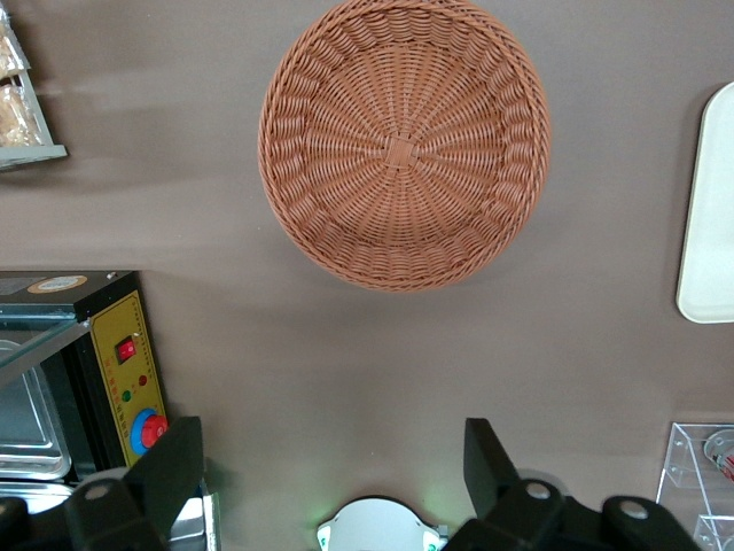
Q1. In terms of depth, which comes first from the camera: point (x=522, y=273) or point (x=345, y=437)?
A1. Point (x=522, y=273)

Q2. The black appliance at (x=109, y=367) — depth? (in centimetres)
A2. ~51.7 cm

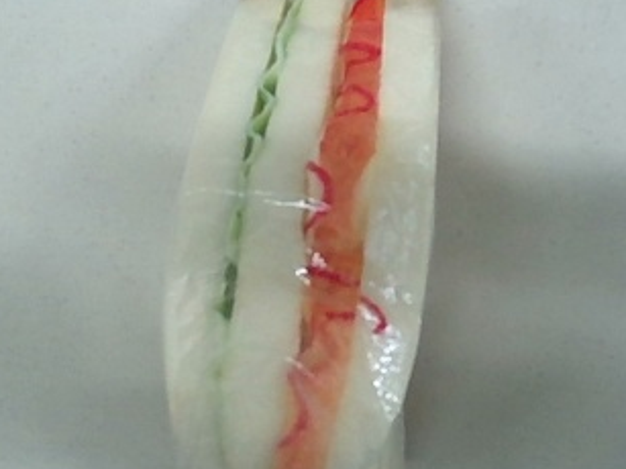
Q3. In terms of depth, which comes first from the camera: point (x=567, y=123) or the sandwich at (x=306, y=276)?
A3. The sandwich at (x=306, y=276)

Q4. Point (x=582, y=425) — depth? (in centimetres)
A4. ~22.7 cm

